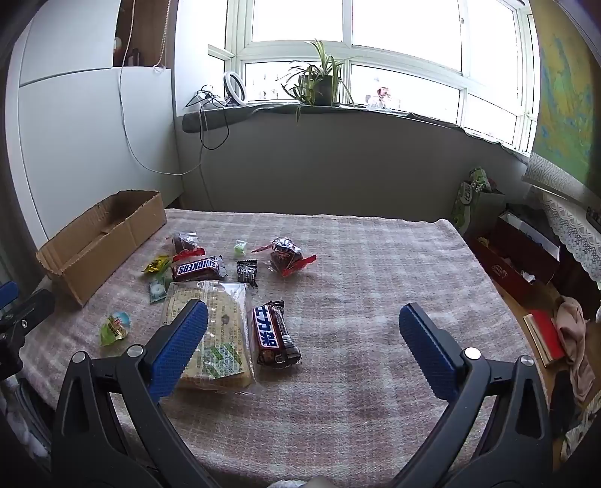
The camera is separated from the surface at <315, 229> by 387 mm.
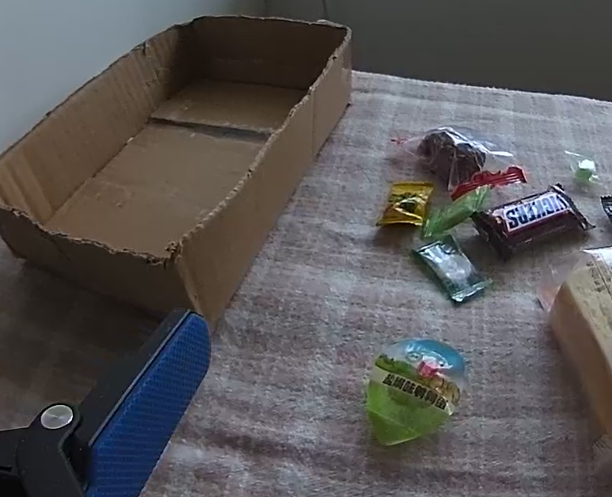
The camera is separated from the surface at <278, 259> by 278 mm.
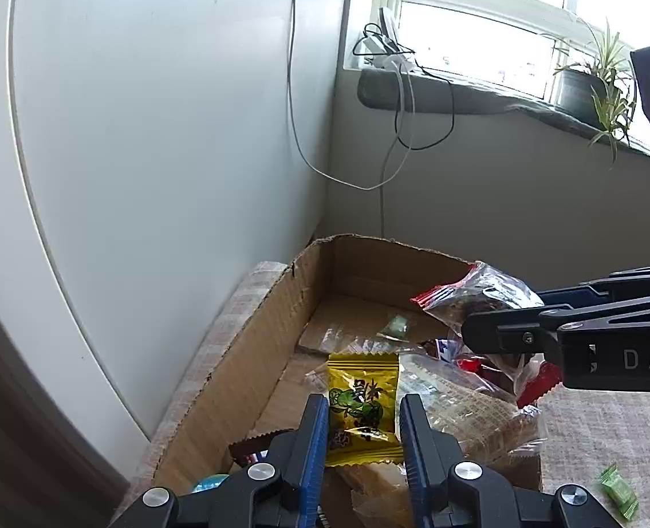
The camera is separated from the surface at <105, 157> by 153 mm.
